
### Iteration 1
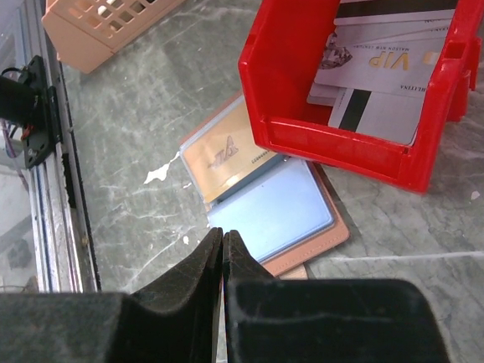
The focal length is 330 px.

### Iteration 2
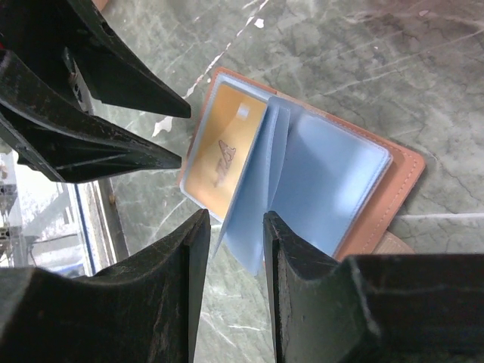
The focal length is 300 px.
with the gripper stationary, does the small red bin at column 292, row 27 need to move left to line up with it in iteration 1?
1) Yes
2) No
1)
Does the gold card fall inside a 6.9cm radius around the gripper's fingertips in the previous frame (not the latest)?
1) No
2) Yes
1)
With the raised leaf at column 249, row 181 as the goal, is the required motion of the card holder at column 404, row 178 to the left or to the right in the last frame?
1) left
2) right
1)
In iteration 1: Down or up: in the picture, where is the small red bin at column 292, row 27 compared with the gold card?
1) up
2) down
1)
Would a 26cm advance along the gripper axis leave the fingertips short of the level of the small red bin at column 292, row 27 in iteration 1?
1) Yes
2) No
2)
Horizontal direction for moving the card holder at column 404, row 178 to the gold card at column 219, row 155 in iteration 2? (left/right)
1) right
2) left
2)
